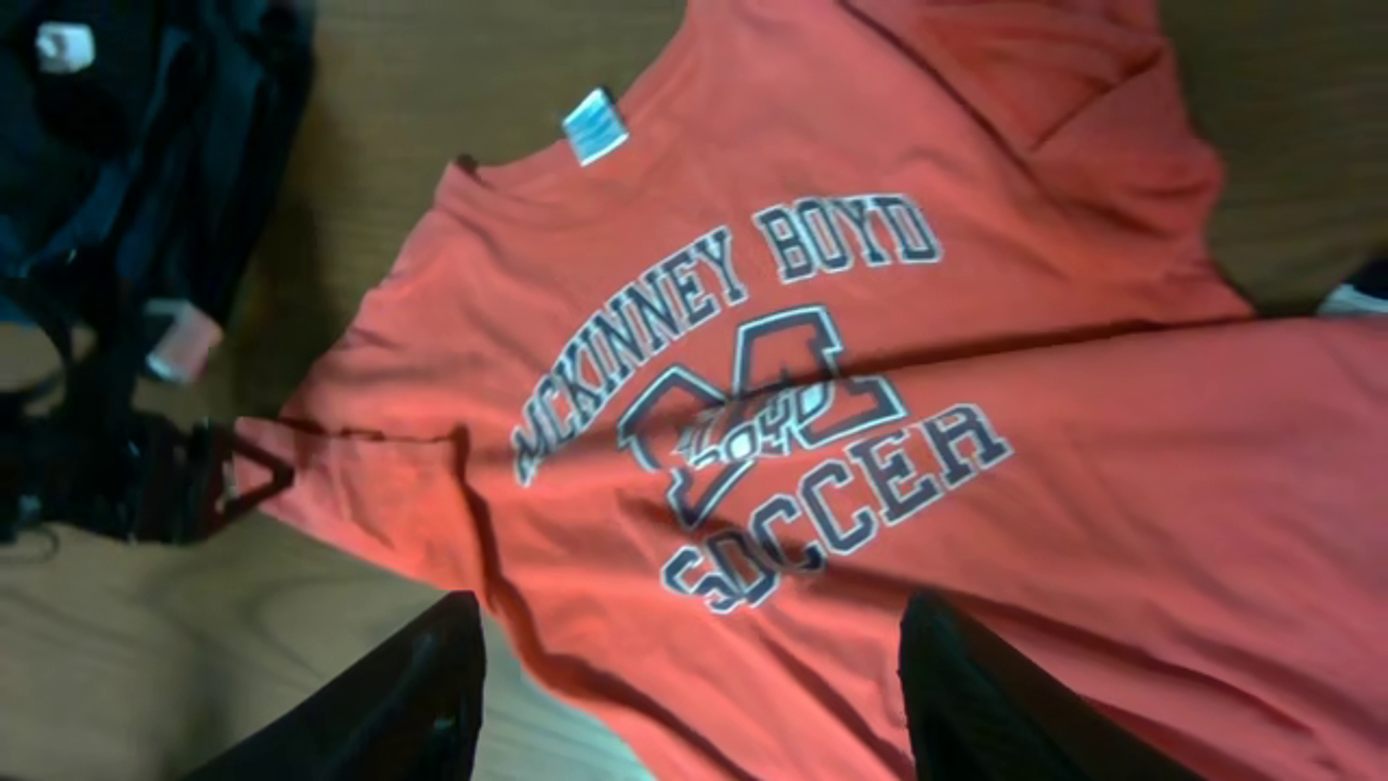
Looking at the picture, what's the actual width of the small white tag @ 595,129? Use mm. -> 33 mm
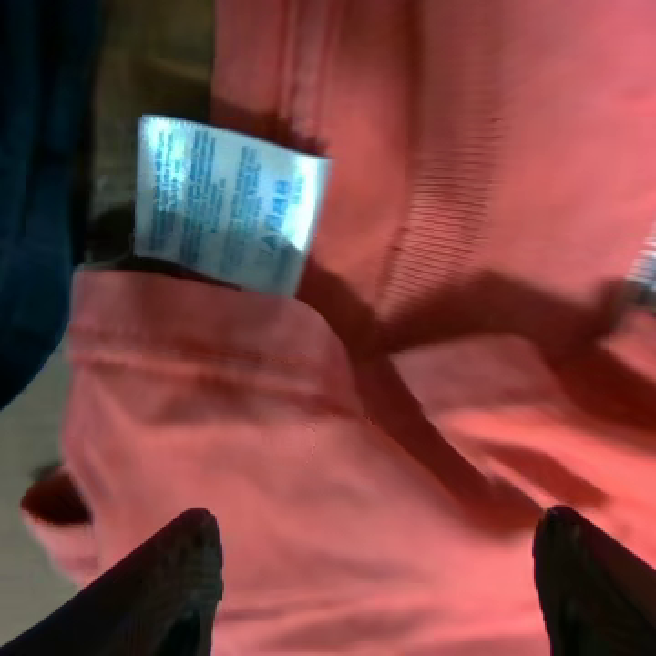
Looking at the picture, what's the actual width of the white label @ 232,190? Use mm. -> 36 mm
